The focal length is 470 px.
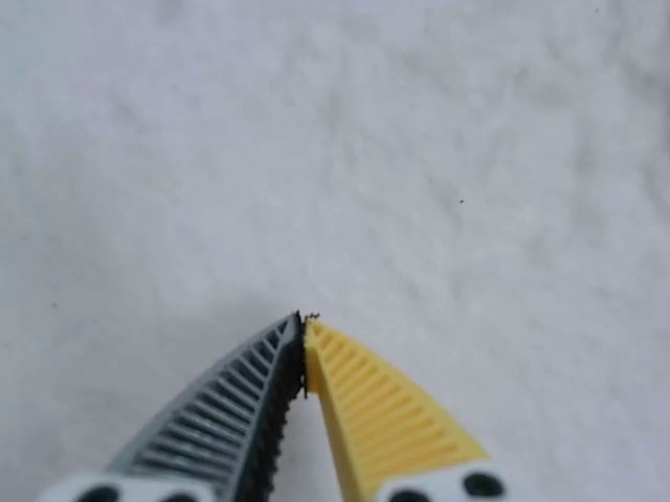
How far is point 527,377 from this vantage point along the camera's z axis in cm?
15.2

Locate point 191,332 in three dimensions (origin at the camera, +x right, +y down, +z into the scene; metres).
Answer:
(-0.048, 0.027, 0.159)

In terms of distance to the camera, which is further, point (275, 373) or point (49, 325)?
point (49, 325)

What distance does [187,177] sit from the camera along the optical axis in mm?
167

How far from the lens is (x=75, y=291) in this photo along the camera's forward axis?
164 mm

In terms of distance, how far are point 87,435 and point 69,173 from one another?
9.1 centimetres

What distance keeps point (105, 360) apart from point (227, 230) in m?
0.059

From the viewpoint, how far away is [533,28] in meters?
0.167

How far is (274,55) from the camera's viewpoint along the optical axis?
0.562 ft

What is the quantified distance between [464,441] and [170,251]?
11.7 cm

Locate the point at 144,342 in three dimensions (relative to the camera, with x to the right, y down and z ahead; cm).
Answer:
(-6.4, 3.0, 15.9)

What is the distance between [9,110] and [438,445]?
17.8 centimetres

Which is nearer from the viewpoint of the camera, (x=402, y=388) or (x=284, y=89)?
(x=402, y=388)

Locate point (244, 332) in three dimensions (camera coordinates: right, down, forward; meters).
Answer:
(-0.030, 0.027, 0.158)

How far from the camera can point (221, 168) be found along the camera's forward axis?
0.548 feet

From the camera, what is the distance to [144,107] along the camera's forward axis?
17.2 centimetres

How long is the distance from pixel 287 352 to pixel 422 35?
0.123 m

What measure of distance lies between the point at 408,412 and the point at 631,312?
0.100 m

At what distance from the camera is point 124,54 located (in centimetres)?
17.5

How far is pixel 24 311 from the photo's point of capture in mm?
163

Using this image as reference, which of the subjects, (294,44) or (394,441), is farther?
(294,44)
